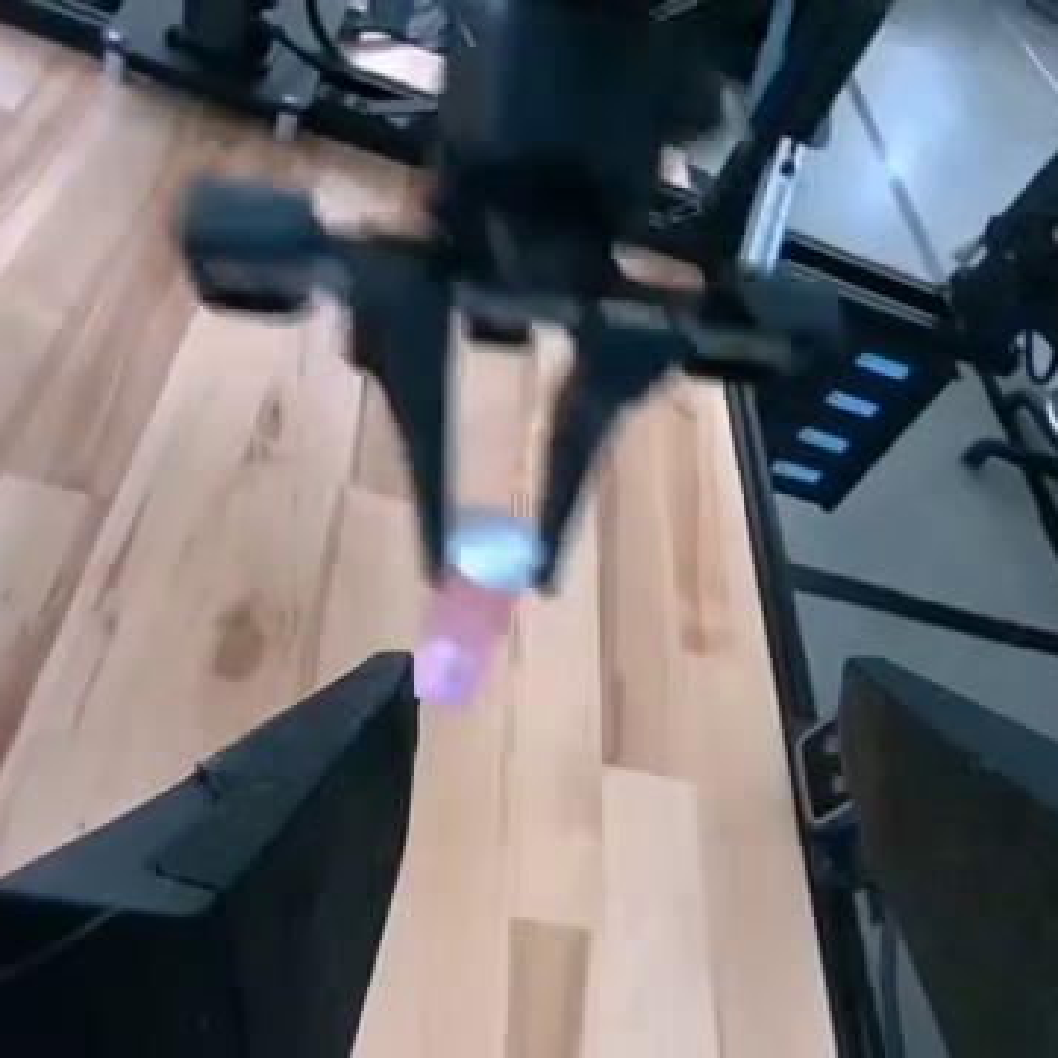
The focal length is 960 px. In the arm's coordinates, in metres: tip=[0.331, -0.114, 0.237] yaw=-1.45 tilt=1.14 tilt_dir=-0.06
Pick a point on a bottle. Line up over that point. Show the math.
Bottle: pixel (459, 639)
Where the gripper would land: below the picture
Error right in the picture ≈ 0.014 m
Error up in the picture ≈ 0.120 m
Picture right, in the arm's axes = (cos(yaw), sin(yaw)) = (cos(-1.45), sin(-1.45)) = (0.121, -0.993)
Picture up, in the arm's axes = (-sin(yaw), cos(yaw)) = (0.993, 0.121)
Move = error right × picture right + error up × picture up = 0.014 × (0.121, -0.993) + 0.120 × (0.993, 0.121) = (0.121, 0.001) m
Goal = tip + move = (0.331, -0.114) + (0.121, 0.001) = (0.452, -0.113) m
Distance to move = √(0.121² + 0.001²) = 0.121 m
Lined up already (within 0.02 m)? 0.121 ≥ 0.02, so no
